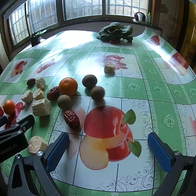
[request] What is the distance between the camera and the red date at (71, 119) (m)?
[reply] 0.111 m.
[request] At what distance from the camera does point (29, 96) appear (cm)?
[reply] 15.5 cm.
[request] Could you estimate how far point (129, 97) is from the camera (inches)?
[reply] 5.8 in.
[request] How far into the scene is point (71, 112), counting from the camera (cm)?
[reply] 11.9 cm.
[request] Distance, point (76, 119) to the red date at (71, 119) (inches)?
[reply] 0.2 in.
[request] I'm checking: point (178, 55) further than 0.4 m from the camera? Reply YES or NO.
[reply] NO.
